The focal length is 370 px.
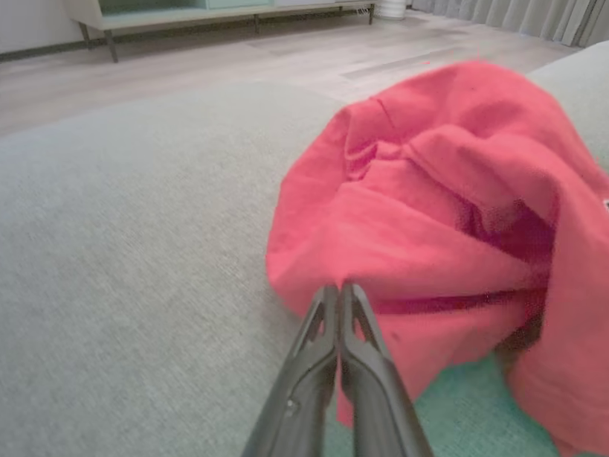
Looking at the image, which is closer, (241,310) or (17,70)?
(241,310)

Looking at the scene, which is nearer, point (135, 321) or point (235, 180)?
point (135, 321)

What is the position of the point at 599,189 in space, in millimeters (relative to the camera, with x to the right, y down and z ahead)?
(112, -15, 130)

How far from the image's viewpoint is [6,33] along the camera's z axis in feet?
5.89

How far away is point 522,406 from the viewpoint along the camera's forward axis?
12.5cm

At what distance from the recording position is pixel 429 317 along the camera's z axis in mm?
117

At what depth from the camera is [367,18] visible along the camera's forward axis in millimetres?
3175

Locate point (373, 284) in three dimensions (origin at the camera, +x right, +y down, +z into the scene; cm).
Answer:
(2.1, 1.7, 11.0)

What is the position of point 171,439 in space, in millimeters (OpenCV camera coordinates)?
(-50, 79, 133)

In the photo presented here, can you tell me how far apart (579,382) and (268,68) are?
1.99 m

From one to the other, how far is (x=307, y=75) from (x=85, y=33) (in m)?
1.15

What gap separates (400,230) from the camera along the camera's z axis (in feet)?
0.40

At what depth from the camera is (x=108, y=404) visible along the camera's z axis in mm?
146

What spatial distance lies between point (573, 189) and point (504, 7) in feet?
12.95

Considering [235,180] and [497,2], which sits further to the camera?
[497,2]

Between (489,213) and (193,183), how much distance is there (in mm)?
207

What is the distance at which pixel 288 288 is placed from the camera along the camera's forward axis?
13.7 centimetres

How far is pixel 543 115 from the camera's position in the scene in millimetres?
134

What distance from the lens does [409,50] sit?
2.33 m

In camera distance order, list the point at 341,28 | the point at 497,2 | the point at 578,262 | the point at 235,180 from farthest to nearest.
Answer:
the point at 497,2 → the point at 341,28 → the point at 235,180 → the point at 578,262

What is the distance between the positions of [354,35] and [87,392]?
283.8cm

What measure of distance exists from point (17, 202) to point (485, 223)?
11.70 inches

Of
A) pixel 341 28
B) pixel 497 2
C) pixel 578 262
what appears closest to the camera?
pixel 578 262
